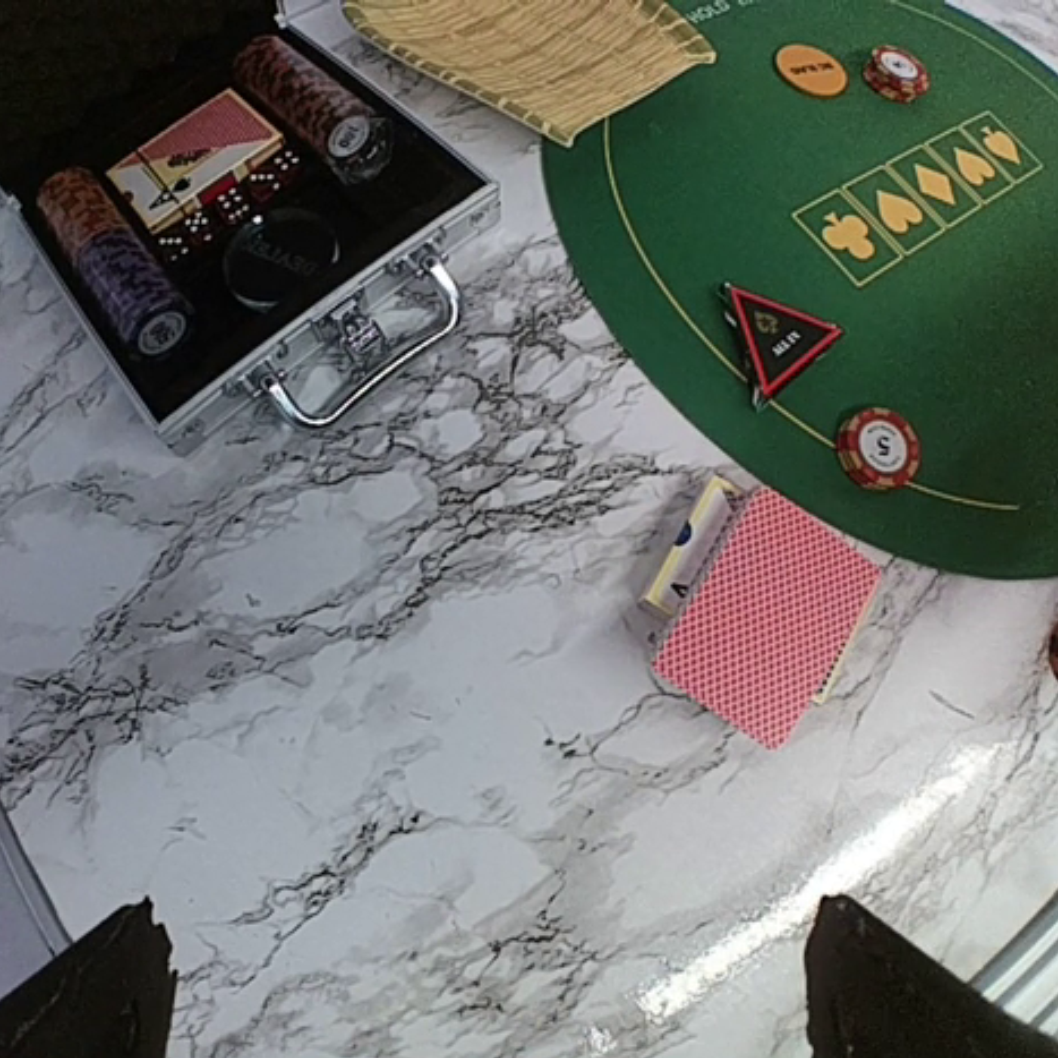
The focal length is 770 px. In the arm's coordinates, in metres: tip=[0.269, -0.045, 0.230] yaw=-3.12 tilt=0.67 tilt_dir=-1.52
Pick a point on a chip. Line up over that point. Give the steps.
Chip: pixel (880, 451)
Spot straight below the gripper: (503, 808)
Error right in the image ~ 0.183 m
Error up in the image ~ 0.153 m
Image right, in the arm's axes = (cos(yaw), sin(yaw)) = (cos(-3.12), sin(-3.12)) = (-1.000, -0.022)
Image up, in the arm's axes = (-sin(yaw), cos(yaw)) = (0.022, -1.000)
Move = error right * image right + error up * image up = 0.183 * (-1.000, -0.022) + 0.153 * (0.022, -1.000) = (-0.180, -0.157) m
New position = tip + move = (0.269, -0.045) + (-0.180, -0.157) = (0.089, -0.202) m
Distance to move = sqrt((-0.180)**2 + (-0.157)**2) = 0.239 m
Already lined up (within 0.02 m)? 0.239 >= 0.02, so no
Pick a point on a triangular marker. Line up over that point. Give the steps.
Triangular marker: pixel (785, 338)
Spot straight below the gripper: (503, 808)
Error right in the image ~ 0.143 m
Error up in the image ~ 0.212 m
Image right, in the arm's axes = (cos(yaw), sin(yaw)) = (cos(-3.12), sin(-3.12)) = (-1.000, -0.022)
Image up, in the arm's axes = (-sin(yaw), cos(yaw)) = (0.022, -1.000)
Move = error right * image right + error up * image up = 0.143 * (-1.000, -0.022) + 0.212 * (0.022, -1.000) = (-0.138, -0.215) m
New position = tip + move = (0.269, -0.045) + (-0.138, -0.215) = (0.131, -0.260) m
Distance to move = sqrt((-0.138)**2 + (-0.215)**2) = 0.255 m
Already lined up (within 0.02 m)? 0.255 >= 0.02, so no
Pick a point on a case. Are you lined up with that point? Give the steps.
Case: pixel (44, 89)
Spot straight below the gripper: (503, 808)
Error right in the image ~ -0.232 m
Error up in the image ~ 0.349 m
Image right, in the arm's axes = (cos(yaw), sin(yaw)) = (cos(-3.12), sin(-3.12)) = (-1.000, -0.022)
Image up, in the arm's axes = (-sin(yaw), cos(yaw)) = (0.022, -1.000)
Move = error right * image right + error up * image up = -0.232 * (-1.000, -0.022) + 0.349 * (0.022, -1.000) = (0.240, -0.344) m
New position = tip + move = (0.269, -0.045) + (0.240, -0.344) = (0.509, -0.389) m
Distance to move = sqrt(0.240**2 + (-0.344)**2) = 0.419 m
Lined up (within 0.02 m)? 0.419 >= 0.02, so no
